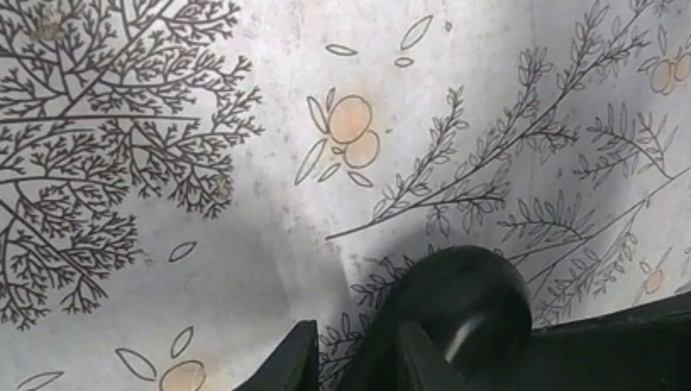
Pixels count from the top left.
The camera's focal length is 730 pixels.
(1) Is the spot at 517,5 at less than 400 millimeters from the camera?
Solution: Yes
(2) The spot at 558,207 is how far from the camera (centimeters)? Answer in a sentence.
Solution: From the viewpoint of this photo, the spot at 558,207 is 19.5 centimeters away.
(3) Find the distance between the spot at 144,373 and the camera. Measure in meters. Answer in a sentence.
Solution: The spot at 144,373 has a depth from the camera of 0.137 meters.
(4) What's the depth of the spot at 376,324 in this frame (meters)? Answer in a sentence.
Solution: Looking through the camera, the spot at 376,324 is about 0.161 meters away.
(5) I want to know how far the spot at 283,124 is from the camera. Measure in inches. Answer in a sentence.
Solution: In camera coordinates, the spot at 283,124 has a depth of 5.4 inches.
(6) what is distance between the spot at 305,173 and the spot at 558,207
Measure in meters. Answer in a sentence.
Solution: Between the spot at 305,173 and the spot at 558,207, the distance is 0.083 meters.
